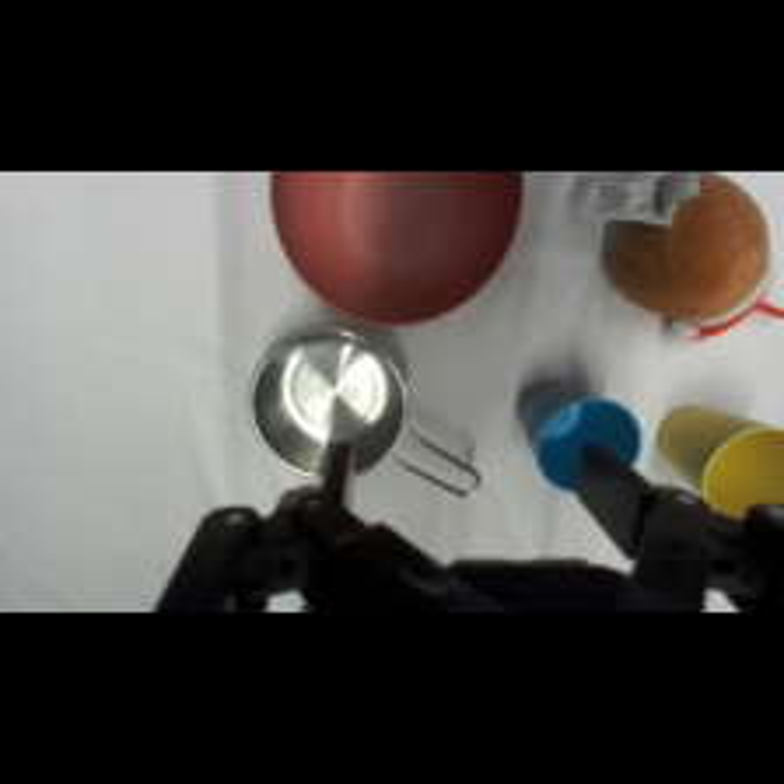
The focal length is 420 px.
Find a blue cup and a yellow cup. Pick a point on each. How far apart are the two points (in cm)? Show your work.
Blue cup: pixel (551, 418), depth ≈ 32.7 cm
Yellow cup: pixel (736, 463), depth ≈ 38.0 cm
Offset in the image plane ≈ 19.1 cm
Depth offset = 38.0 - 32.7 = 5.3 cm
Total distance = √(offset in the image plane² + depth offset²) = √(19.1² + 5.3²) = 19.8 cm
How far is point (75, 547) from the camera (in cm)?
46.0
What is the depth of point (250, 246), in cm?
36.6
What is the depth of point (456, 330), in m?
0.384
